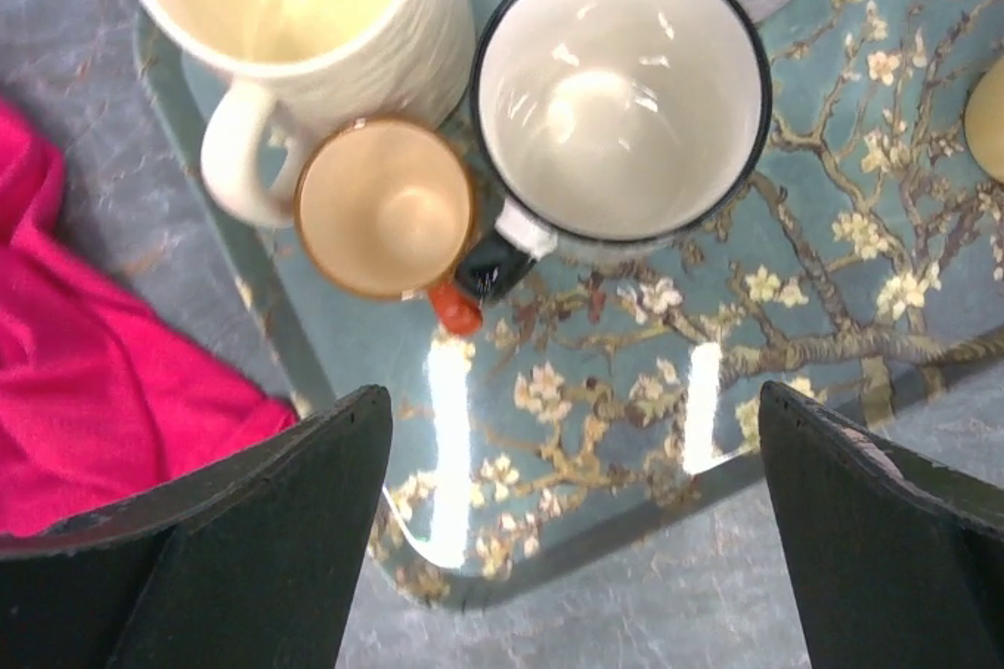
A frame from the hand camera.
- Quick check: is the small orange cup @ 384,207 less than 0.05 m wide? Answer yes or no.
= no
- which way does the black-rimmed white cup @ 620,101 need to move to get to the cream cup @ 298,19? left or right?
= left
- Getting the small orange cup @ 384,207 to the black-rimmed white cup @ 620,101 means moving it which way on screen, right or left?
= right
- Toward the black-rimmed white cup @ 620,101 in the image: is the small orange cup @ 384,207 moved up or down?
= up
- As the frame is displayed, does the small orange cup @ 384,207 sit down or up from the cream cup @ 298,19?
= down
